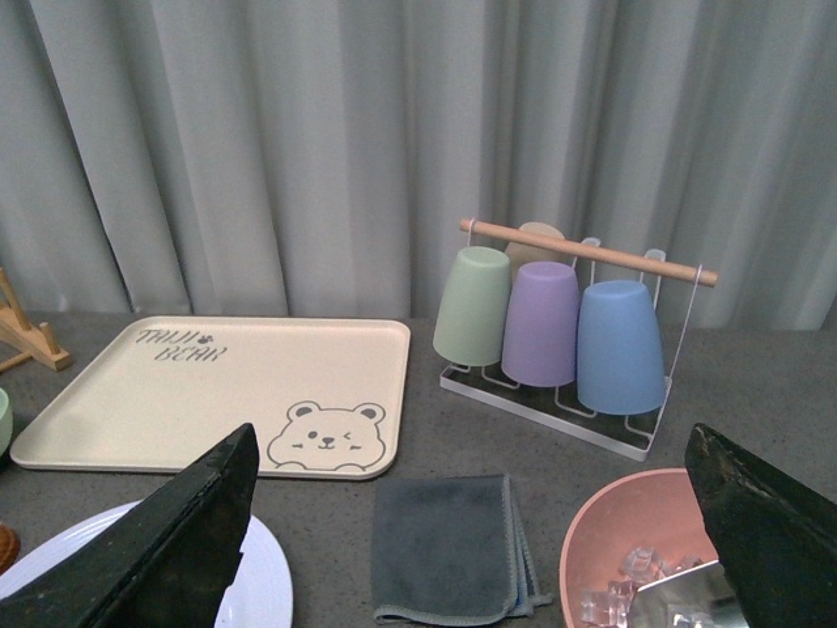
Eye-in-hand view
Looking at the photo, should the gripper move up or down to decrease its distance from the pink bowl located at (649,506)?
Down
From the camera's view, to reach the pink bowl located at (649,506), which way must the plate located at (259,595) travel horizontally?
Right
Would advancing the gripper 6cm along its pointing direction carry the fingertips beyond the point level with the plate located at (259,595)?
No
